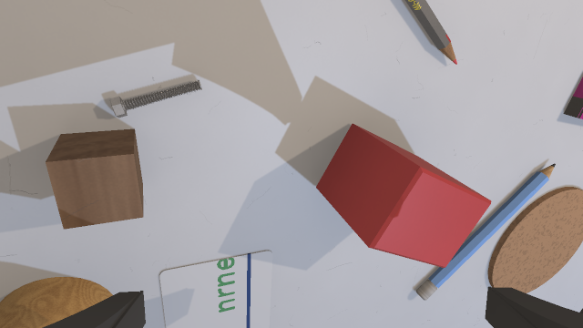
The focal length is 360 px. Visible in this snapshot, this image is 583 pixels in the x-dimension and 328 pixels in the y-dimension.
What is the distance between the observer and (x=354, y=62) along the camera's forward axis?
15.2 centimetres

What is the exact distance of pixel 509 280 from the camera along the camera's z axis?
0.272 metres

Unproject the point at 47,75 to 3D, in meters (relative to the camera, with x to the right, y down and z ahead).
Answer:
(-0.079, -0.029, 0.115)

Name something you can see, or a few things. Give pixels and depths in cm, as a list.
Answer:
- card (219,292): 17.8 cm
- coaster (538,241): 26.4 cm
- pencil (485,231): 23.0 cm
- bolt (149,98): 12.4 cm
- block (399,199): 12.7 cm

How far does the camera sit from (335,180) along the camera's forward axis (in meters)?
0.160

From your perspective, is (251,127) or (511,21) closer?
(251,127)

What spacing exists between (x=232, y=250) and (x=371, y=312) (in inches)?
4.57

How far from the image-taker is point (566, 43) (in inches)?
7.60

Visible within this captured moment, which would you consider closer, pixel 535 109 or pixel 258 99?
pixel 258 99

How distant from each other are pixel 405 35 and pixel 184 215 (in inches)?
4.90

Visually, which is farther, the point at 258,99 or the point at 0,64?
the point at 258,99

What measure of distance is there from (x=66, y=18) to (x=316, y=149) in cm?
10.5

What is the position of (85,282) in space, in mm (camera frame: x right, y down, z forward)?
(-86, 49, 148)

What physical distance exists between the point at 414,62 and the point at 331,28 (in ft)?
0.151

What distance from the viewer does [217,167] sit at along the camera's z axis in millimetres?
150

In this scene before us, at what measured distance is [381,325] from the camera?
0.243 meters

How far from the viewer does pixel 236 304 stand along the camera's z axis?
0.185m

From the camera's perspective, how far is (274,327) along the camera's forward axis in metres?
0.205
